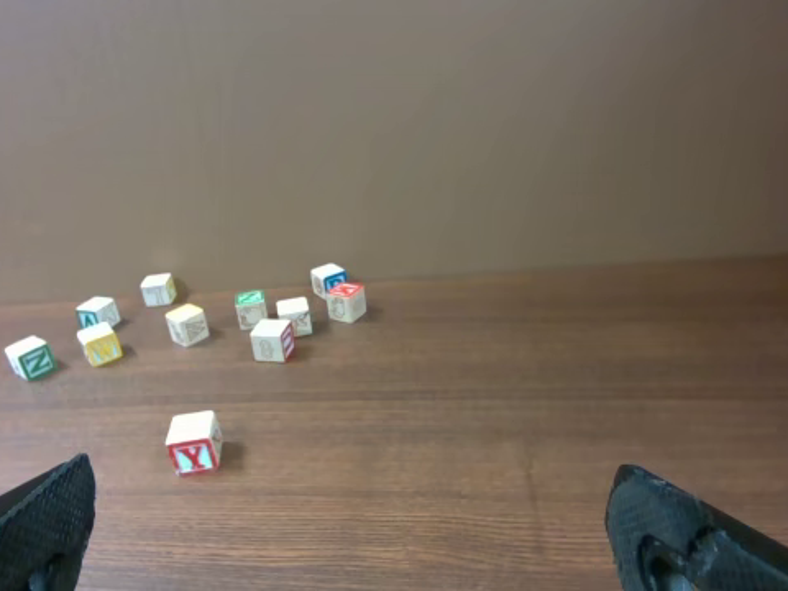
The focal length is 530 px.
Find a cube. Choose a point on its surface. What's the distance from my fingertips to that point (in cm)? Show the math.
Where the fingertips would meet: pixel (350, 489), depth ≈ 9.5 cm
Cube: pixel (194, 435), depth ≈ 36.7 cm
Forward = object depth − fingertip depth = 36.7 − 9.5 = 27.2 cm
Right of the fingertips ≈ -10.8 cm
Down from the fingertips ≈ 6.3 cm
Straight-line distance = √(forward² + right² + down²) = √(27.2² + (-10.8)² + 6.3²) = 29.9 cm
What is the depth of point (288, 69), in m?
0.54
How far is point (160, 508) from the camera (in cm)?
34.8
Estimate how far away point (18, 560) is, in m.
0.07
